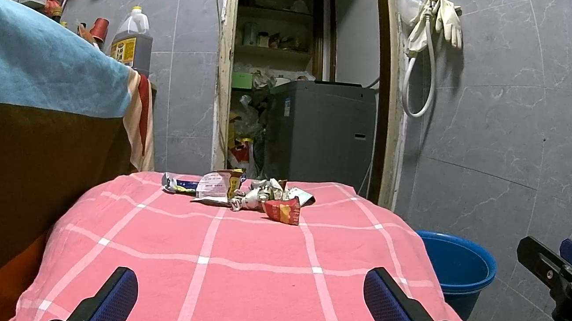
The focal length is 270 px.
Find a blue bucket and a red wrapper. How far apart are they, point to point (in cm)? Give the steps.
Blue bucket: pixel (465, 268), depth ≈ 43.5 cm
Red wrapper: pixel (286, 212), depth ≈ 33.4 cm
Difference in the image plane ≈ 45.5 cm
Depth difference = 43.5 - 33.4 = 10.1 cm
Straight-line distance = sqrt(difference in the image plane^2 + depth difference^2) = sqrt(45.5^2 + 10.1^2) = 46.6 cm
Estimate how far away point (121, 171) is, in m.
0.575
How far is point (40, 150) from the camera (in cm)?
24.3
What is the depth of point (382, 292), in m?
0.091
